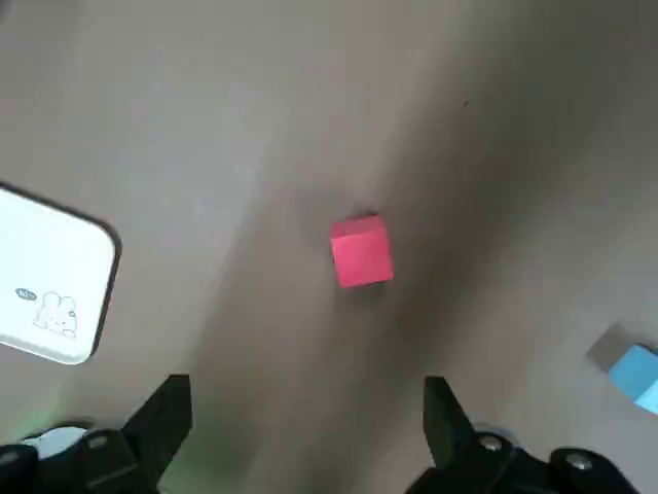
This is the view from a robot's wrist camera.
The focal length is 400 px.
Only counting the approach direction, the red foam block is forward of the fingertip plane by 27.5 centimeters.
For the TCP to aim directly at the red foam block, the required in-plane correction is 3.7 centimeters to the right and 1.8 centimeters up.
